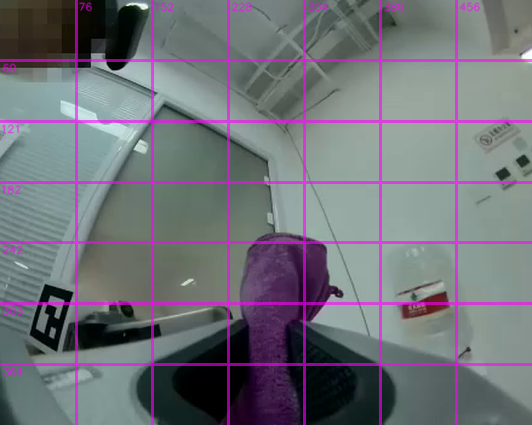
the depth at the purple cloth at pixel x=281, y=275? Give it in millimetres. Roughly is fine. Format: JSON {"answer_mm": 106}
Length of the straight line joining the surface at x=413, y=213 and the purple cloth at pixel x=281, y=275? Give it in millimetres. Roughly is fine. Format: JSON {"answer_mm": 994}
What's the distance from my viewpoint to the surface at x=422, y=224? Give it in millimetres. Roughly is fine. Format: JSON {"answer_mm": 723}
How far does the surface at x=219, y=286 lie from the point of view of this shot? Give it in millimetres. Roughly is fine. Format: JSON {"answer_mm": 756}
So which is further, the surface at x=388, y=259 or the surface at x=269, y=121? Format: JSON {"answer": "surface at x=269, y=121"}
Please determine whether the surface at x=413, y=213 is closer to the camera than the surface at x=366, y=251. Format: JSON {"answer": true}
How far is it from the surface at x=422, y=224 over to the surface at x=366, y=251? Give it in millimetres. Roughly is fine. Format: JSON {"answer_mm": 320}
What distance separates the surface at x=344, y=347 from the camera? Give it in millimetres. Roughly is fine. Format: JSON {"answer_mm": 60}
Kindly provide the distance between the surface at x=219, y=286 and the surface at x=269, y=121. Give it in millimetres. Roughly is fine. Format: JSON {"answer_mm": 1791}
